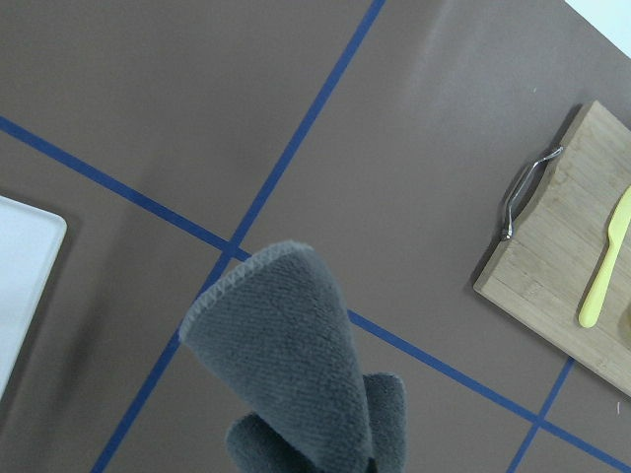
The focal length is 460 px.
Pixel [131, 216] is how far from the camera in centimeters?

40 cm.

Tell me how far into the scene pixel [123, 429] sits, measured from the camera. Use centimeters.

42 cm.

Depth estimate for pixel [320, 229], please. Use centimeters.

44 cm.

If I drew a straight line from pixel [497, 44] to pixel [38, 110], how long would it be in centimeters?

43 cm.

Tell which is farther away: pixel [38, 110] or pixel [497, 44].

Pixel [497, 44].

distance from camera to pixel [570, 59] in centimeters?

49 cm.

